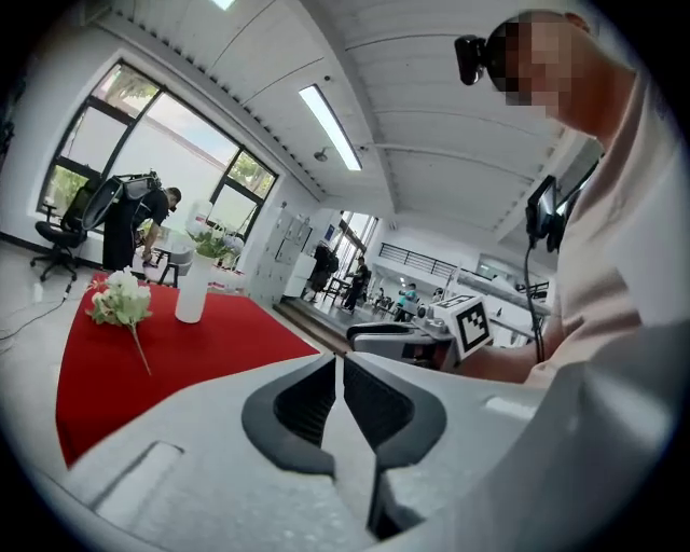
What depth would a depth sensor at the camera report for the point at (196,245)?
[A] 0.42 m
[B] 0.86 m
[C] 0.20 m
[A]
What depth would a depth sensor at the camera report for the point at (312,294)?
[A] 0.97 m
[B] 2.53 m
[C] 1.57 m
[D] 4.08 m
[D]
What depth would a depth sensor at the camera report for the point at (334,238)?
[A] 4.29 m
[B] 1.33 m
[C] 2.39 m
[A]
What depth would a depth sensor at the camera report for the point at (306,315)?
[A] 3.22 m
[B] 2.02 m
[A]
